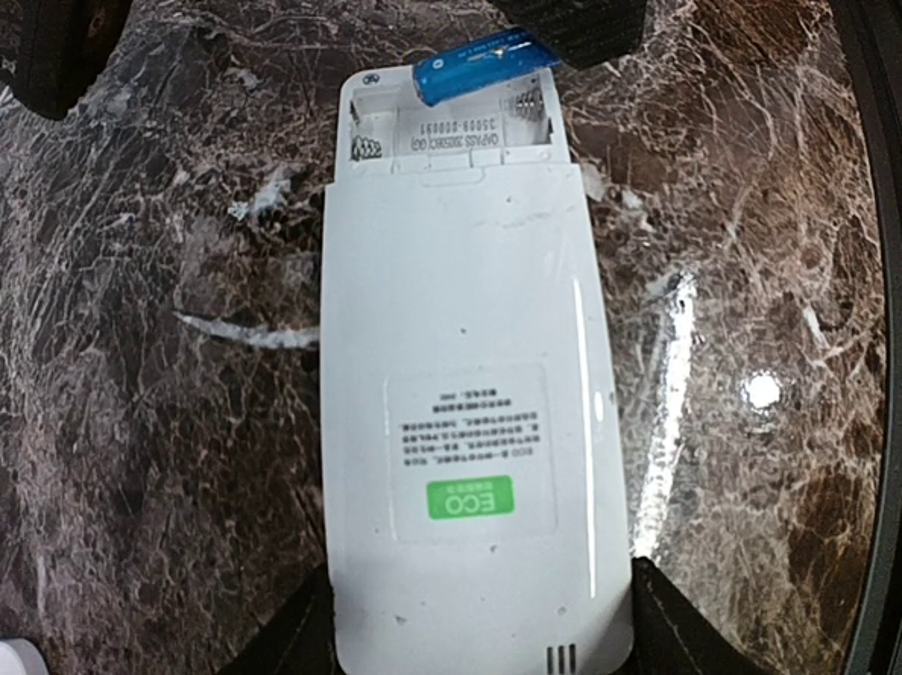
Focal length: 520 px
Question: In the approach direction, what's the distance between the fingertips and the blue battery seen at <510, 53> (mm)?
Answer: 45 millimeters

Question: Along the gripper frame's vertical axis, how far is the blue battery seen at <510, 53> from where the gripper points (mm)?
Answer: 95 millimeters up

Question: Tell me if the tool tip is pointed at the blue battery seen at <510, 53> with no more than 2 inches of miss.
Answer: no

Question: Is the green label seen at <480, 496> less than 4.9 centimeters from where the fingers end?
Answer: yes

